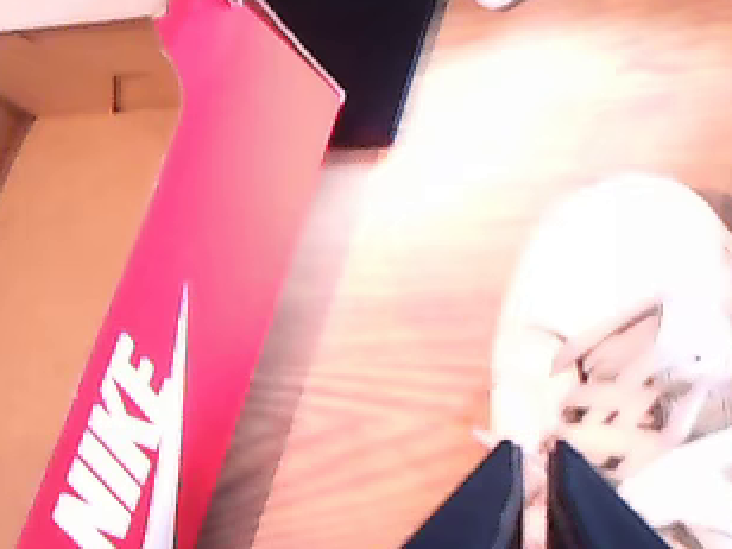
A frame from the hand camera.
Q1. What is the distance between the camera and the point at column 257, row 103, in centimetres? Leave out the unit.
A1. 43.1

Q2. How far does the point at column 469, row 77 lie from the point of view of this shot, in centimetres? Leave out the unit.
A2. 47.1

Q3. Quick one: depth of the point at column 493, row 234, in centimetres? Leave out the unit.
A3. 42.6

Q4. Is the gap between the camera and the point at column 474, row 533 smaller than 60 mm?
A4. nope

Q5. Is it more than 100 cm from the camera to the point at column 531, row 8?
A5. nope

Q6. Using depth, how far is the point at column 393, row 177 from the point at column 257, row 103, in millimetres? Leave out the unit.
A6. 69

